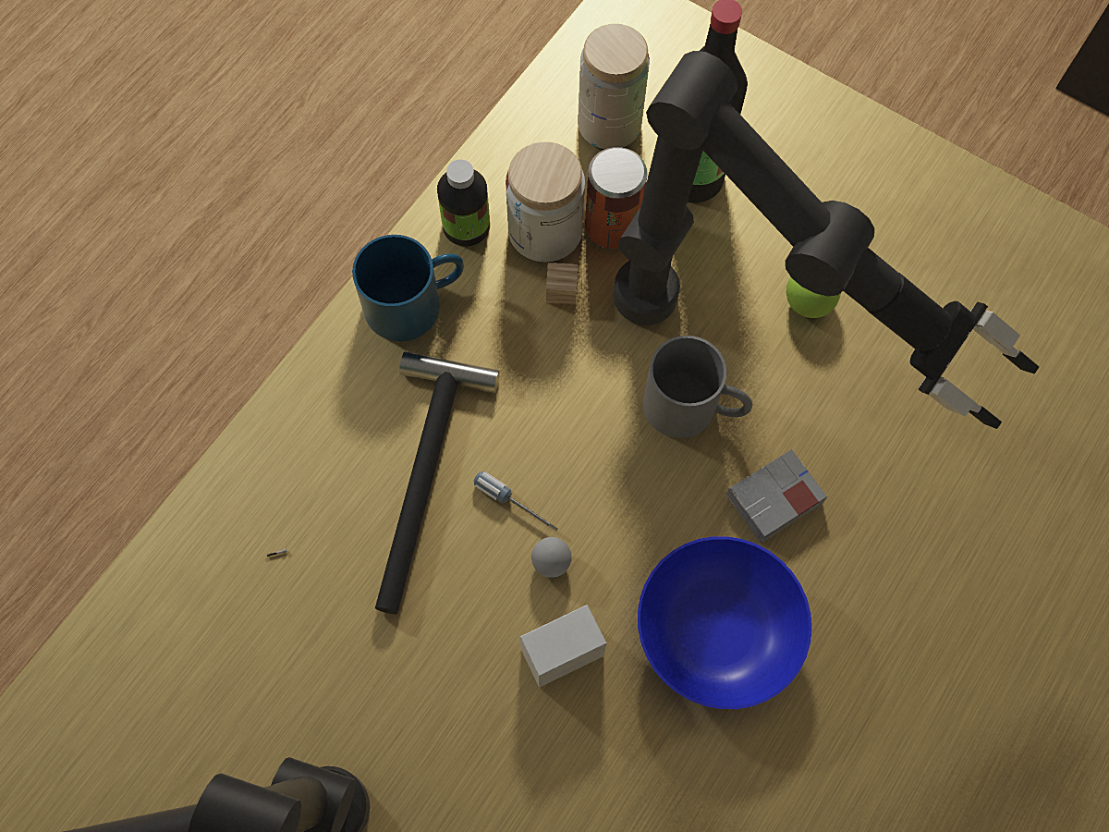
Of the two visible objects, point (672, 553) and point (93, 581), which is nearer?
point (672, 553)

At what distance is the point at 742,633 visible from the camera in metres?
1.30

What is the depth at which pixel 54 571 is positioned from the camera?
1.98 m

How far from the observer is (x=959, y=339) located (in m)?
1.15

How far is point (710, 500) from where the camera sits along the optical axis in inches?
53.30

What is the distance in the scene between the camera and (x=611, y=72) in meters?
1.38

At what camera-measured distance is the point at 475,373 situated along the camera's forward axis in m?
1.38

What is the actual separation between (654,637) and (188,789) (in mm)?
496

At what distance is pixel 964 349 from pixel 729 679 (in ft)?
1.57

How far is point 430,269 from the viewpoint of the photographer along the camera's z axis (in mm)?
1387

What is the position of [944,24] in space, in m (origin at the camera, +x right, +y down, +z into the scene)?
(0.759, -0.760, 2.390)

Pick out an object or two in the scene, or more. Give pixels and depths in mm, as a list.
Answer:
- jar (613, 86): 1397 mm
- bottle (463, 203): 1386 mm

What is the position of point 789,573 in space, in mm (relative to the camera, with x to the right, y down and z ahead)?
(244, 163, 1273)

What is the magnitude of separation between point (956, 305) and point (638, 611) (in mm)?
433

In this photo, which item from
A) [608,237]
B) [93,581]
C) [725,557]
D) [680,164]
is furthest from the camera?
[93,581]

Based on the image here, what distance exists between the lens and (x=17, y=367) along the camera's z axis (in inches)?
83.10

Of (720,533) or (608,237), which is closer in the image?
(720,533)

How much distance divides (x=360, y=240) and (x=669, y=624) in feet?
3.79
